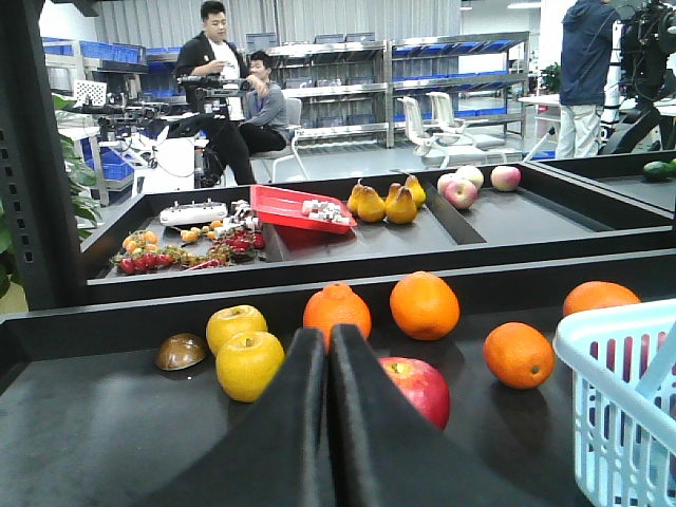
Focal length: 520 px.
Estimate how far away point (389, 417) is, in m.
0.08
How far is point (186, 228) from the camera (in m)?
1.33
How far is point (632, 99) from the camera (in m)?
2.56
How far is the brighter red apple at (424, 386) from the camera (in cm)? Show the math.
Actual size ≈ 7.4 cm
Endpoints: (397, 357), (449, 413)
Size in pixels = √((449 - 397)² + (413 - 357)²) = 76 px
Depth = focal length × actual size / size in pixels = 520 × 7.4 / 76 = 50.6 cm
